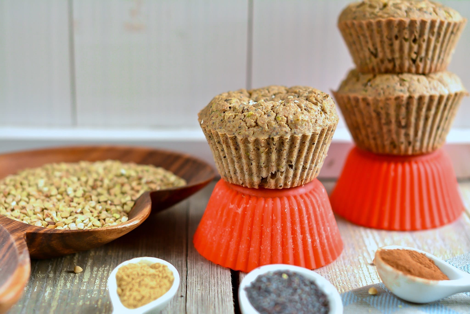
1. Say the depth of the muffin at (269,134).
28.1 cm
2. how far away is the muffin at (269,134) from the ground ginger powder at (143,283)
8.6 cm
3. Is distance camera to the cinnamon powder at (412,263) smaller than 16 cm? Write 1 for yes and 0 for no.
0
